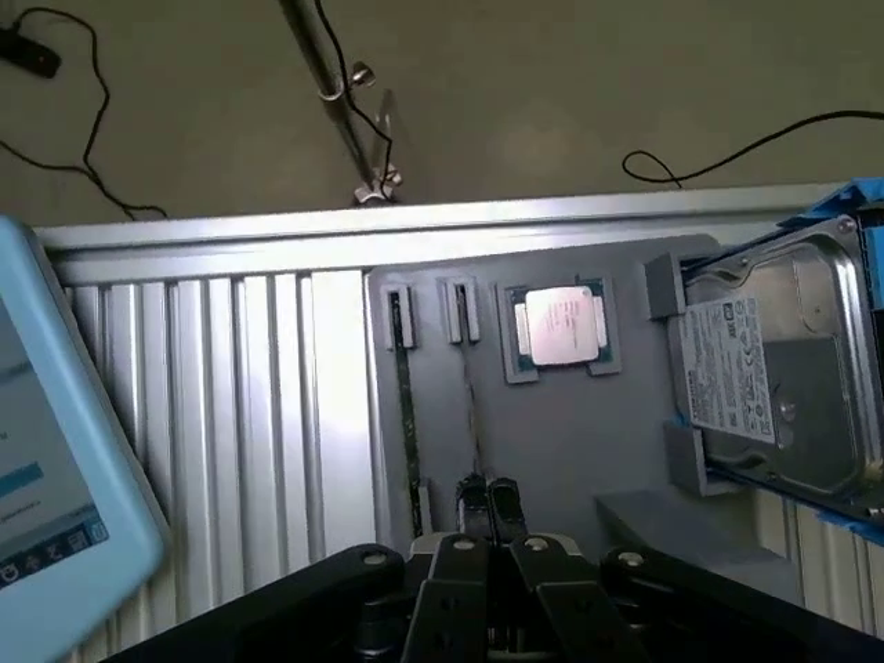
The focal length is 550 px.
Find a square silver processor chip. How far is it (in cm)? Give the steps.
Location: (562, 318)
Endpoints: (558, 288), (563, 364)
Size in the image = sqrt((563 - 558)^2 + (364 - 288)^2) = 76 px
True size ≈ 4.2 cm
Distance = focal length * true size / size in the image = 550 * 4.2 / 76 = 30.4 cm
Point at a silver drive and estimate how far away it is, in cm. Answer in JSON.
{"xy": [805, 276], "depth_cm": 18.8}
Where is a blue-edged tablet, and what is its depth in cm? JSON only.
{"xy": [80, 518], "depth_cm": 27.8}
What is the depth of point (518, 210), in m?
0.323
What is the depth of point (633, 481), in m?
0.308
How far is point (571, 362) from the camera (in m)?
0.300
